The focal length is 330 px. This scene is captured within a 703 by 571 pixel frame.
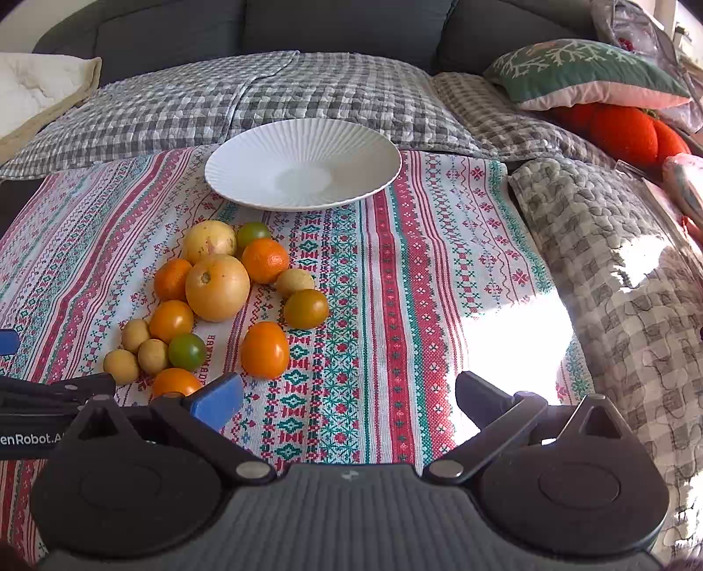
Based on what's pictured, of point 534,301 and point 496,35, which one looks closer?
point 534,301

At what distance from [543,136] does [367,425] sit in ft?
1.430

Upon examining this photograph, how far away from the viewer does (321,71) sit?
56.0 centimetres

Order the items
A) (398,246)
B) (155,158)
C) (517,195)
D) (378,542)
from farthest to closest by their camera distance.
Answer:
(155,158) → (517,195) → (398,246) → (378,542)

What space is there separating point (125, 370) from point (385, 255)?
0.743ft

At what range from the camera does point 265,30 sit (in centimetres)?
65.9

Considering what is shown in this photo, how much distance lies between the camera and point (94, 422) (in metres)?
0.062

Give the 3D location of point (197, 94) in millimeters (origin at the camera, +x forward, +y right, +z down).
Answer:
(411, -244, -329)

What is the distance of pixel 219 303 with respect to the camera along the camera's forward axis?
0.712ft

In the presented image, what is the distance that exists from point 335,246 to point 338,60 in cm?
62.9

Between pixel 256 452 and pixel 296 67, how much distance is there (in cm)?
72.9

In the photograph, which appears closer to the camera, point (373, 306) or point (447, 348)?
point (447, 348)

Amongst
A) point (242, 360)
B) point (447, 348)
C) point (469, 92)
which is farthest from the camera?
point (469, 92)

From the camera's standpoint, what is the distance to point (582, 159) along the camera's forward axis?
37.5 centimetres

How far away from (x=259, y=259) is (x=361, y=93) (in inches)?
13.34

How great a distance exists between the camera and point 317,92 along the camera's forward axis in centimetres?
42.1

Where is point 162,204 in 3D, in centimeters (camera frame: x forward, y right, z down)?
(32.3, -21.5, -10.7)

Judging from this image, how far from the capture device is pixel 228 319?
238mm

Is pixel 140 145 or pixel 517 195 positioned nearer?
pixel 517 195

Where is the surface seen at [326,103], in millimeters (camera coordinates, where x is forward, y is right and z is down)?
(404, -31, -274)

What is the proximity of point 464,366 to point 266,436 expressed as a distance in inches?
5.54

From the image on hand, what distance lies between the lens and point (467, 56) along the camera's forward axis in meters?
0.645

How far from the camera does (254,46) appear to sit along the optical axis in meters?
0.695
